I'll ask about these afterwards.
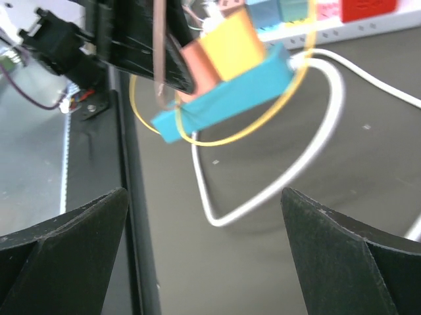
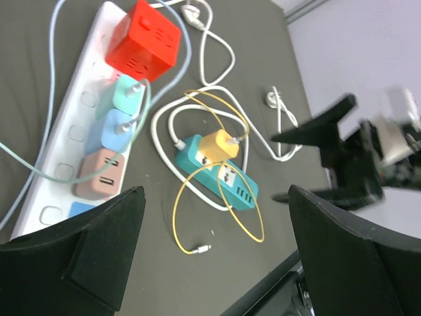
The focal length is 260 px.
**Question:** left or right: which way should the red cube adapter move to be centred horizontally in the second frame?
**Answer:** right

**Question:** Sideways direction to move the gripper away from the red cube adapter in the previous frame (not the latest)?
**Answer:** left

